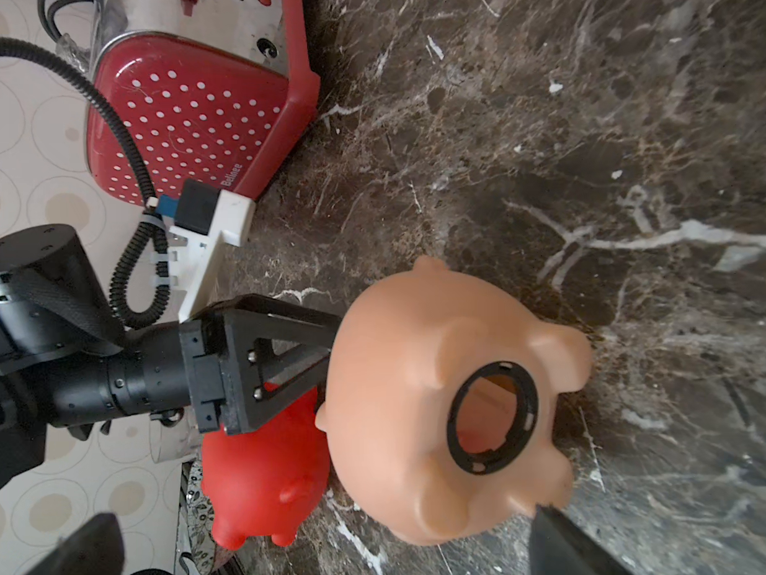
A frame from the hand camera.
Prompt: Which way and how far, horizontally and vertically, to line the fingers up with the red polka-dot toaster seen at (x=200, y=68) in cm? A rough figure will do. Reply in plain English.
Response: It needs 11 centimeters left and 9 centimeters up.

Prompt: How far sideways must you move the gripper to be aligned with the red piggy bank seen at (x=267, y=469) in cm? A rough figure will do. Reply in plain English.
Response: About 4 centimeters left.

Prompt: In the direction the fingers point, how far is the red polka-dot toaster seen at (x=200, y=68) ahead of the jaws in cm? A rough figure will do. Reply in plain English.
Response: Estimated 33 centimeters.

Prompt: Would the hand remain short of the red piggy bank seen at (x=267, y=469) following a 30 centimeters forward move along its axis?
Response: No

